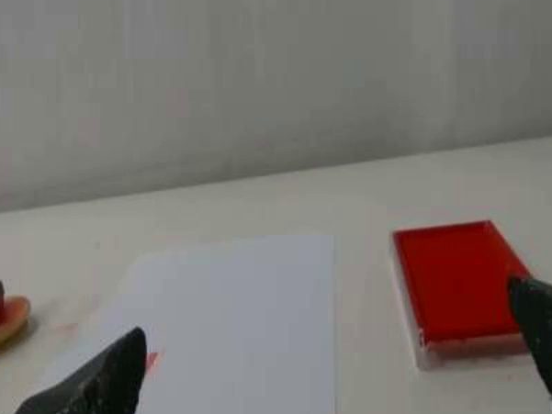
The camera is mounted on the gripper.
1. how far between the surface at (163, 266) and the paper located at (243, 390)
Somewhere around 18.5 cm.
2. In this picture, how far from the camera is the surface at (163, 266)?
Close to 43.3 cm.
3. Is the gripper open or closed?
The gripper is open, with its dark fingers wide apart.
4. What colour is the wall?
The wall is grey.
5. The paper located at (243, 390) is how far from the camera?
Estimated at 27.5 cm.
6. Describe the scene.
A white sheet lies on a pale surface in front of a plain grey wall, with a flat red rectangular item to its right. At the left edge, a rounded tan and red object is partly in view. Two dark gripper fingers show at the lower left and right edge.
